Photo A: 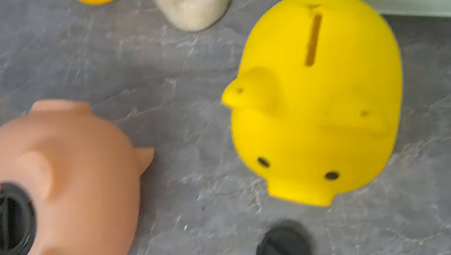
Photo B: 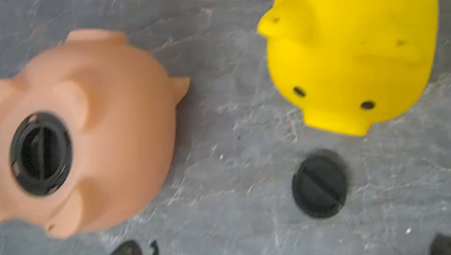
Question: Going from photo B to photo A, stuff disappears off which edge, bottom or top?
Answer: Bottom.

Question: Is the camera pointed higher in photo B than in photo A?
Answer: No.

